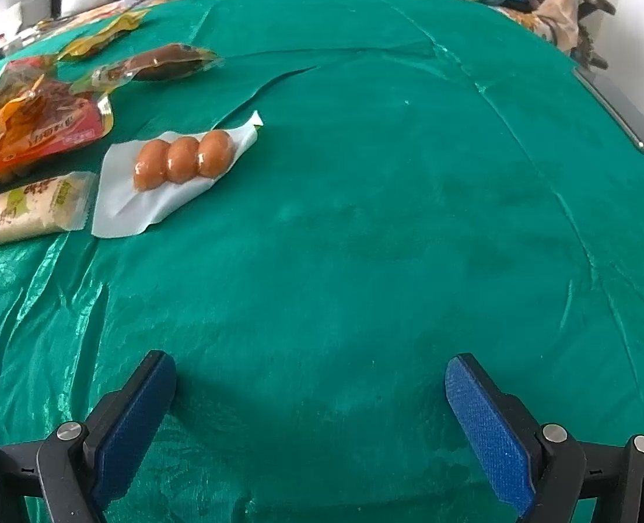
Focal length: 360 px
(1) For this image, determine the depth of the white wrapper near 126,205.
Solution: It's roughly 6.0 in from the lens.
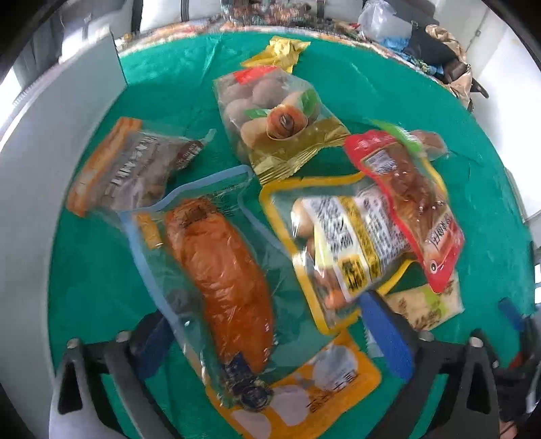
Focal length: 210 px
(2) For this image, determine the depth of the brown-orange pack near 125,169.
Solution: It's roughly 4.9 in from the lens.
